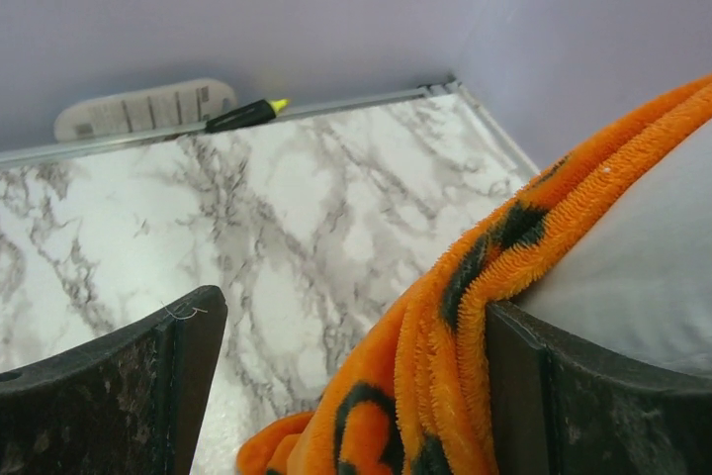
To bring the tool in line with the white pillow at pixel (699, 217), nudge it right.
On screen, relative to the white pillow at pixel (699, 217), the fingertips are lower.
